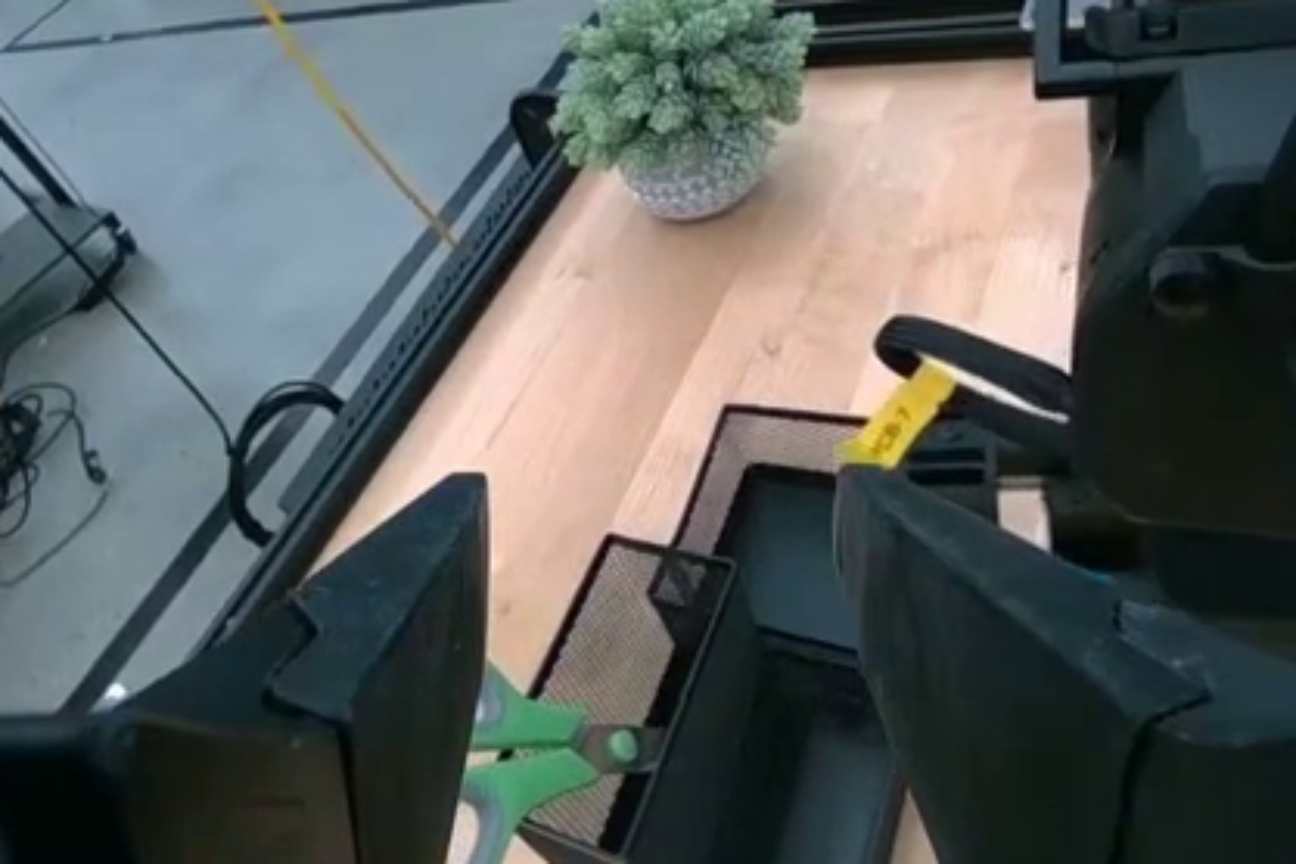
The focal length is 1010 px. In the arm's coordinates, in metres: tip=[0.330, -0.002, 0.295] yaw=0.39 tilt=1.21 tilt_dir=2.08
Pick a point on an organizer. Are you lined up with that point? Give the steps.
Organizer: at (766, 657)
Spot straight below the gripper: below the image
Gap right in the image ≈ -0.017 m
Gap up in the image ≈ 0.135 m
Image right, in the arm's axes = (cos(yaw), sin(yaw)) = (cos(0.39), sin(0.39)) = (0.925, 0.380)
Image up, in the arm's axes = (-sin(yaw), cos(yaw)) = (-0.380, 0.925)
Move = gap right * image right + gap up * image up = -0.017 * (0.925, 0.380) + 0.135 * (-0.380, 0.925) = (-0.067, 0.118) m
Target = tip + move = (0.330, -0.002) + (-0.067, 0.118) = (0.263, 0.116) m
Length of the move = sqrt((-0.067)^2 + 0.118^2) = 0.136 m
Lined up (within 0.02 m)? 0.136 >= 0.02, so no
